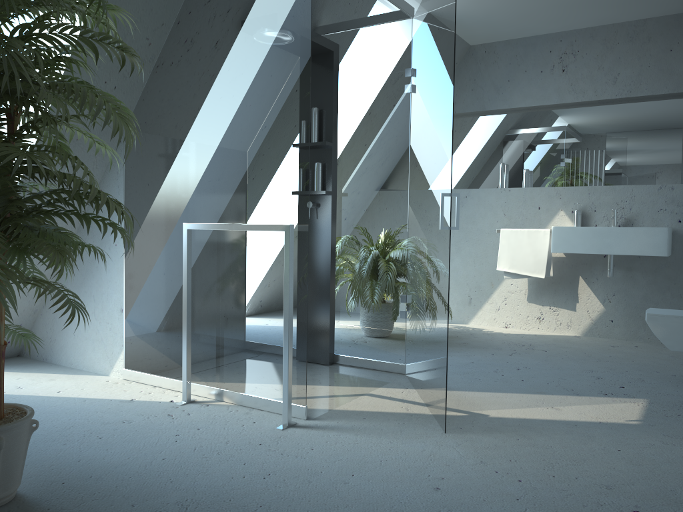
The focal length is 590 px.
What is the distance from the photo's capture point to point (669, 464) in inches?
85.7

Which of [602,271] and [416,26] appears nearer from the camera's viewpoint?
[416,26]

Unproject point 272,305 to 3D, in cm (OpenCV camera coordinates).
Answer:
(-31, 23, 269)

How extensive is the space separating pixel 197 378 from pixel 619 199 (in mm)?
3553

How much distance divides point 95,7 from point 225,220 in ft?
3.56

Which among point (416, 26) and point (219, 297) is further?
point (416, 26)

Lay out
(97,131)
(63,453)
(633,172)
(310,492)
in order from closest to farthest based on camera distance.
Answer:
(310,492) < (63,453) < (97,131) < (633,172)

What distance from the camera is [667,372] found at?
3.63m

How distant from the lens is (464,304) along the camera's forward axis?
538cm

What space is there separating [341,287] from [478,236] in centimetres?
206

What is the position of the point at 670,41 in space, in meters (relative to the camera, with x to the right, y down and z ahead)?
(2.48, -1.62, 4.46)

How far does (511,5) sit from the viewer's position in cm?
432

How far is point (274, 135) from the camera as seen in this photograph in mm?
2658

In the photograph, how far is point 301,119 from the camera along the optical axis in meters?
2.58

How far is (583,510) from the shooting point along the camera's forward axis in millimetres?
1804

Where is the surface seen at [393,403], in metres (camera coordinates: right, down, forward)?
(0.25, 0.72, 2.88)

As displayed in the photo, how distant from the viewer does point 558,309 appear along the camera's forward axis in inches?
195

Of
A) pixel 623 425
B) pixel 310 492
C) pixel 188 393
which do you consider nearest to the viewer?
pixel 310 492

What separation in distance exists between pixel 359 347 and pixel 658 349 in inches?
92.5

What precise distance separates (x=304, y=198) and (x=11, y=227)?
3.93ft

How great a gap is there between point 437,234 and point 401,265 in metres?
0.82

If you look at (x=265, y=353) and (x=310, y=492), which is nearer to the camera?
(x=310, y=492)

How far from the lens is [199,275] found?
9.62 feet
